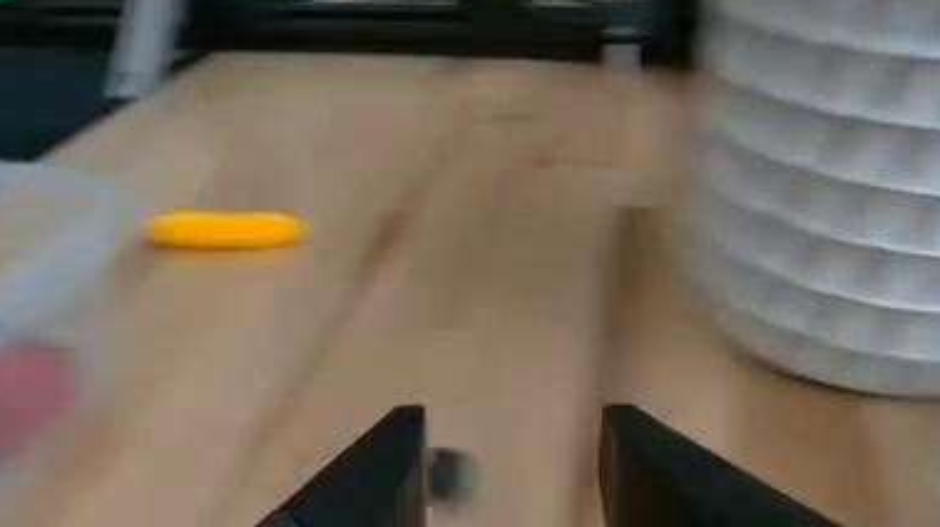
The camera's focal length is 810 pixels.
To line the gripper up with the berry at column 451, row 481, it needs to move 1.0 centimetres to the left.
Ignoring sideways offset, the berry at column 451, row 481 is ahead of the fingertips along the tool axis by 9.9 centimetres.
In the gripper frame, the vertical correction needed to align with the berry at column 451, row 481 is 7.2 centimetres down.
